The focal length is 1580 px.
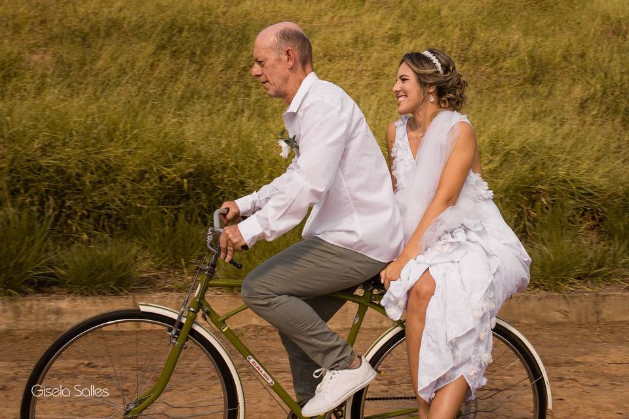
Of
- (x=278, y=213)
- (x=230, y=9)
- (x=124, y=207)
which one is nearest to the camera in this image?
(x=278, y=213)

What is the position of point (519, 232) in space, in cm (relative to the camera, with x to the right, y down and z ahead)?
(163, 18, 1258)

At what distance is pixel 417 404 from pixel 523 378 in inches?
18.9

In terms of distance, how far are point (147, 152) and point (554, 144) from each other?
389 cm

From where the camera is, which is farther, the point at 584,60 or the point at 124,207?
the point at 584,60

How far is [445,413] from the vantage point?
629 cm

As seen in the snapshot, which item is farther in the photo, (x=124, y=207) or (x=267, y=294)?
(x=124, y=207)

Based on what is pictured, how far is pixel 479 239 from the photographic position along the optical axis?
6520mm

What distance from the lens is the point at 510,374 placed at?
6.98 m

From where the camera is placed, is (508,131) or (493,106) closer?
(508,131)

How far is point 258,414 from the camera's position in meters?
8.18

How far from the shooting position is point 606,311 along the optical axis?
1124cm

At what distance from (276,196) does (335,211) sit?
516 millimetres

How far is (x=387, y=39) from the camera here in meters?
22.4

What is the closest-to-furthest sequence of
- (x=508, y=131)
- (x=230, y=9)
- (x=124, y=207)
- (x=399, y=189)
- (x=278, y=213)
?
1. (x=278, y=213)
2. (x=399, y=189)
3. (x=124, y=207)
4. (x=508, y=131)
5. (x=230, y=9)

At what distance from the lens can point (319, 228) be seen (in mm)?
6531

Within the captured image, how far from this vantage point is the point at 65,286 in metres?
10.8

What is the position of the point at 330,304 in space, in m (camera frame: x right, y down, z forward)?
(0.07, 0.42, 6.89)

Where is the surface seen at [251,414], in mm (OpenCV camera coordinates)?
(-324, 1064, 8187)

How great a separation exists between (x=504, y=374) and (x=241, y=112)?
1075 centimetres

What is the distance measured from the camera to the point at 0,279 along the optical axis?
1041cm

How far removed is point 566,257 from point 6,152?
14.2 ft

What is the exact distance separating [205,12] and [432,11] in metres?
3.45
